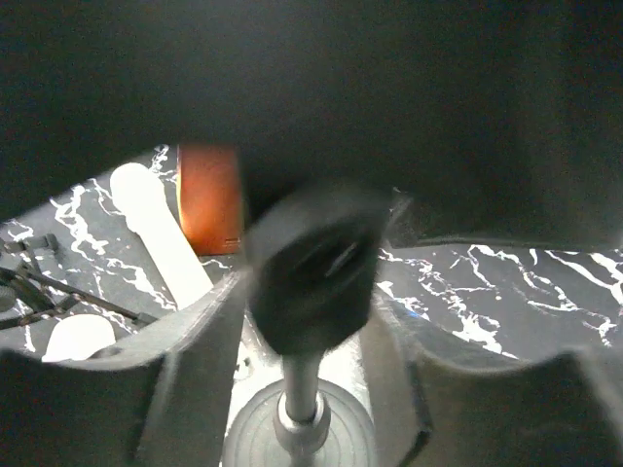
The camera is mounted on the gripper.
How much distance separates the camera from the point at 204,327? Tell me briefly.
Maybe 9 cm.
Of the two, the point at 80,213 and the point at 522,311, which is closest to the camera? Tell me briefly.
The point at 522,311 is closest.
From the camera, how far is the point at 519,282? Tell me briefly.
Approximately 35 cm.
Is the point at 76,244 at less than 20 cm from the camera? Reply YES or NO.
NO.
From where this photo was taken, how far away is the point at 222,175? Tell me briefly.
The point at 222,175 sits about 30 cm away.
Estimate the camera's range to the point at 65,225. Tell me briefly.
It's 40 cm away.
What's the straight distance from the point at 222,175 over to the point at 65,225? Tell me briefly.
About 21 cm apart.
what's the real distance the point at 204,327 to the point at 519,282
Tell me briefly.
It comes to 34 cm.
